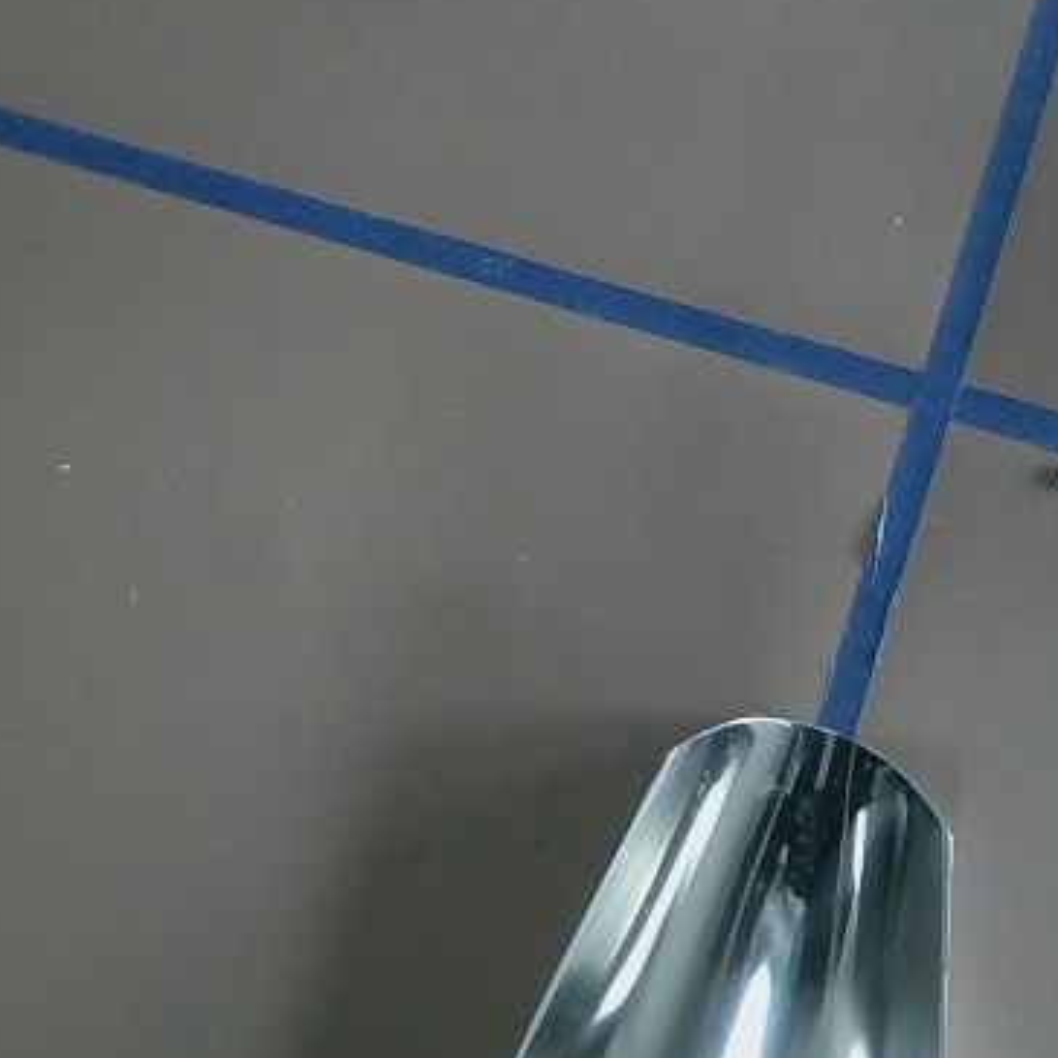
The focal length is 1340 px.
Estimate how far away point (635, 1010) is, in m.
0.31
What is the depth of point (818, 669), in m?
0.34
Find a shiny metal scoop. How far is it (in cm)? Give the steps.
Location: (742, 1012)
Edge pixels: (566, 951), (944, 964)
Size in pixels = sqrt((944 - 566)**2 + (964 - 951)**2) = 378 px
Physical size ~ 8.9 cm
Distance = focal length * physical size / size in pixels = 1340 * 8.9 / 378 = 31.6 cm
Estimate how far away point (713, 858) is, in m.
0.32
